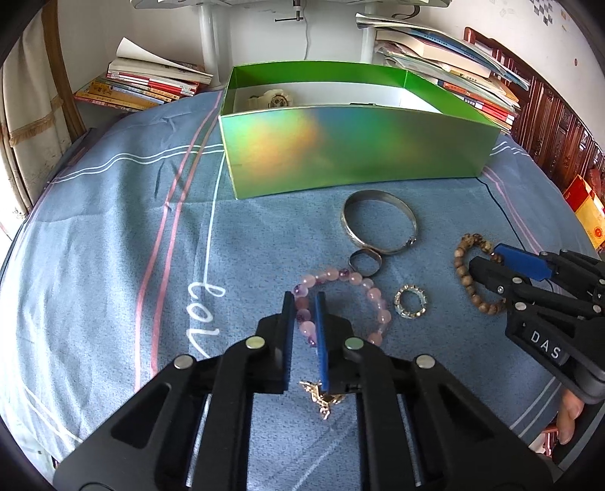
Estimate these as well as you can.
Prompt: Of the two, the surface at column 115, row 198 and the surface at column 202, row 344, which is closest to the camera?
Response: The surface at column 202, row 344

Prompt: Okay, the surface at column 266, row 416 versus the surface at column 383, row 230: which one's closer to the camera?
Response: The surface at column 266, row 416

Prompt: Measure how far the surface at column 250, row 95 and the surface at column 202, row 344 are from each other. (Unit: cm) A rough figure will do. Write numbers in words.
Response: Thirty centimetres

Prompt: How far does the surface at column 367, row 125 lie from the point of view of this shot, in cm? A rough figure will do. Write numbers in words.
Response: Fifteen centimetres

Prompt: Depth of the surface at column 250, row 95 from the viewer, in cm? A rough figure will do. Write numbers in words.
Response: Twenty-seven centimetres

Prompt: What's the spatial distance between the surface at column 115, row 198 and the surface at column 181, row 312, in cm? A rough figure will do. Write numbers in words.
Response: Sixteen centimetres

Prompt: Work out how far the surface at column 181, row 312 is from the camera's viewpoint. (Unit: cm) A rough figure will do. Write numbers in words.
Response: Twelve centimetres

